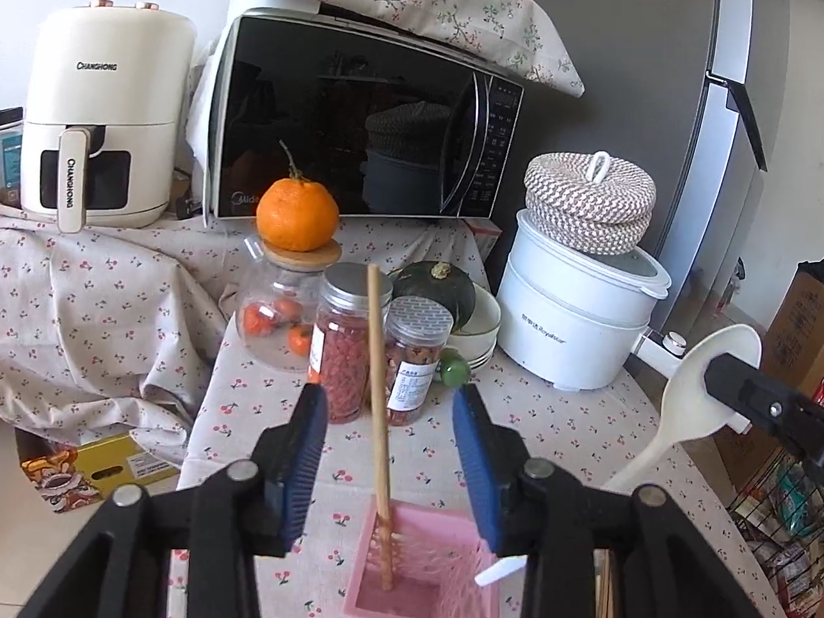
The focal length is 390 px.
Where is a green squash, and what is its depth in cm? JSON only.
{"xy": [439, 282], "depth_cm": 44.0}
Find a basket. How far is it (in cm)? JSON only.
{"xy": [436, 606], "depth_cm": 21.5}
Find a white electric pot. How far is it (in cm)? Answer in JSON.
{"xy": [574, 311], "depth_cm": 42.0}
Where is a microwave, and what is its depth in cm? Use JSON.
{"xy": [404, 123], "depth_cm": 49.2}
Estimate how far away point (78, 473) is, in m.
0.404
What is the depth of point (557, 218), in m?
0.396
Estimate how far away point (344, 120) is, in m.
0.449
